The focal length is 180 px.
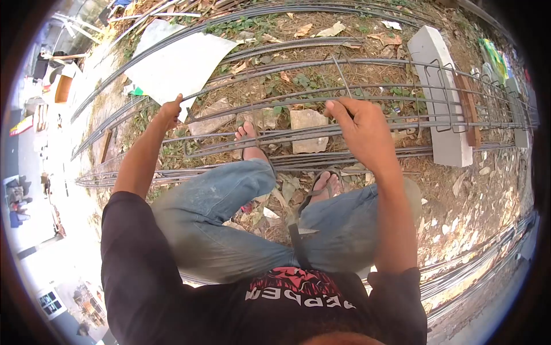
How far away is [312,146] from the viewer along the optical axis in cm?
64.6

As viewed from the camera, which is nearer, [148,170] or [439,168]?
[148,170]

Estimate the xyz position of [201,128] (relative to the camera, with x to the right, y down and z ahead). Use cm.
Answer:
(-30.0, -16.9, 66.8)

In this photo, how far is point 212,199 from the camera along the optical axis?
0.349 m

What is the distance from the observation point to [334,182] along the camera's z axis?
0.647 metres

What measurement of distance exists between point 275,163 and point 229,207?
0.340 meters

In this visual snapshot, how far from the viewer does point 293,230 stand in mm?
432

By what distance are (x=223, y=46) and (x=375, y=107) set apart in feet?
2.308

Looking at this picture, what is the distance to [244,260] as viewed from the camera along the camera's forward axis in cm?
34.9

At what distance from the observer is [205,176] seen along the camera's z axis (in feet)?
1.319

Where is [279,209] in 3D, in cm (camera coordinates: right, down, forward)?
(2.1, 16.7, 73.3)

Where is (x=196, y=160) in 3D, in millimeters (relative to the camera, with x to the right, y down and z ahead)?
(-338, -43, 714)

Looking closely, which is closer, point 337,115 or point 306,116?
point 337,115

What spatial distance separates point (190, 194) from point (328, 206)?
397 mm

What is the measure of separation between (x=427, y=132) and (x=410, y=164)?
0.189 meters

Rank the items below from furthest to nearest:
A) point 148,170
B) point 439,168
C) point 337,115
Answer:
point 439,168, point 148,170, point 337,115

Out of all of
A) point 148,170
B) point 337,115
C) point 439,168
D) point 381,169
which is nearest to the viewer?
point 381,169

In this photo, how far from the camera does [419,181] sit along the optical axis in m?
0.612

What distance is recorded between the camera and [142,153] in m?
0.257

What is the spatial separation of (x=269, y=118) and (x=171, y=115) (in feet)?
1.163

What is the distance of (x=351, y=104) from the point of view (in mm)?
232

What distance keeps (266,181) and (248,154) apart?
13.0 centimetres

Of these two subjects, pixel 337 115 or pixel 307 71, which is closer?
pixel 337 115
